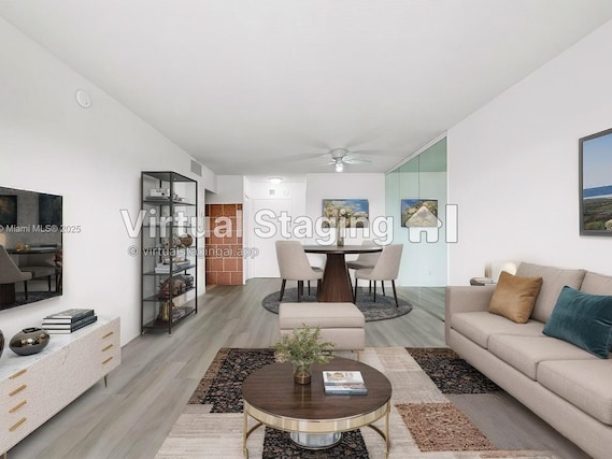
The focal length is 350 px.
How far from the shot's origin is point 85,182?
3.00m

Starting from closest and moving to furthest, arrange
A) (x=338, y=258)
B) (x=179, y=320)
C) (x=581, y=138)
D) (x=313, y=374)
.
(x=313, y=374), (x=581, y=138), (x=179, y=320), (x=338, y=258)

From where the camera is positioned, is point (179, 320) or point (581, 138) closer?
point (581, 138)

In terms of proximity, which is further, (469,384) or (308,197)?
(308,197)

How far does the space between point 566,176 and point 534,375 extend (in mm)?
1596

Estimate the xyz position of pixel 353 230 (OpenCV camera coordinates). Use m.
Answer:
(1.04, 0.02, 7.76)

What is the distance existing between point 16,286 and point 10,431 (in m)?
0.89

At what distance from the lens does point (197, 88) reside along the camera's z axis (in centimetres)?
318

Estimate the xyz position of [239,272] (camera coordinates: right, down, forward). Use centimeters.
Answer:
(-154, 99, 793)

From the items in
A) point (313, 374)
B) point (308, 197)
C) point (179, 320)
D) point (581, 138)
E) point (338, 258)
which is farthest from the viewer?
point (308, 197)

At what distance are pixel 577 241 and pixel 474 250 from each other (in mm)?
1408

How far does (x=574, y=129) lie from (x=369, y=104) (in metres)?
1.76

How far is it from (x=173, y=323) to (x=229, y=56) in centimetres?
312

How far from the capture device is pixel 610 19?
2.36 metres

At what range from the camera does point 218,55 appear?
260cm

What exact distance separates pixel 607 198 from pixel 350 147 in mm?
3489

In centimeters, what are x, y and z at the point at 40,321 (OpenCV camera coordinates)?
(-193, 67, 245)

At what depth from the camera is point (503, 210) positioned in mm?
3540

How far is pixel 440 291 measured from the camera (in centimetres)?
492

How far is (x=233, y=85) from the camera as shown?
3123mm

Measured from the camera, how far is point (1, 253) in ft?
6.75

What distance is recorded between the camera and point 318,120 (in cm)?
415

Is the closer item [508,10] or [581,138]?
[508,10]
